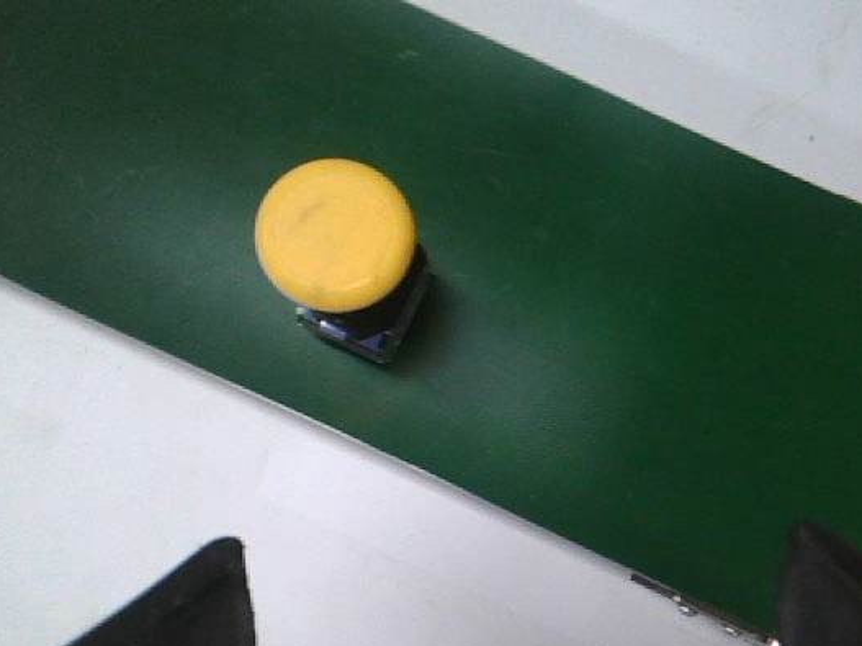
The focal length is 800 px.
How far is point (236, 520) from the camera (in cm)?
32.1
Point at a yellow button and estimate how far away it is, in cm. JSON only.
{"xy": [332, 221], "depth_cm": 20.1}
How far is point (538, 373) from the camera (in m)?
0.27
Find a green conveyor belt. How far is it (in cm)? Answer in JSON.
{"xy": [674, 352], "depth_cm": 26.9}
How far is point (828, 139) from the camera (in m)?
0.36
